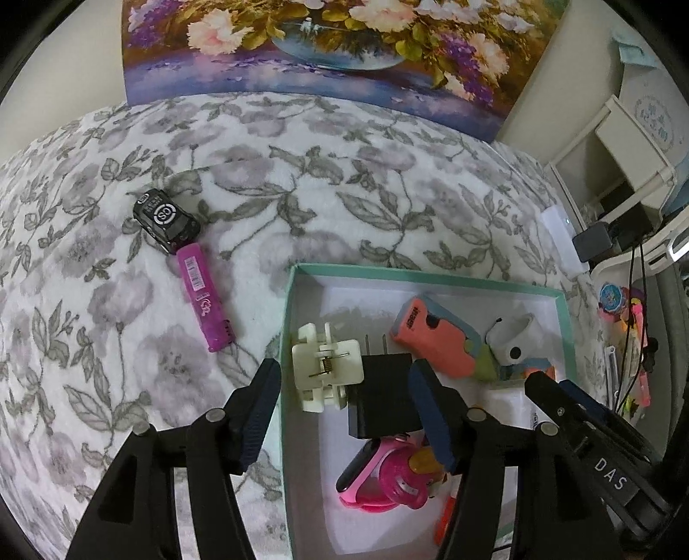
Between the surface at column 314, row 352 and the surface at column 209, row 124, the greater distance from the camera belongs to the surface at column 209, row 124.
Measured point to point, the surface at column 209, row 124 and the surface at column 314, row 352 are 27.7 centimeters apart.
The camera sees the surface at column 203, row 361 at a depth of 15.5 centimeters.
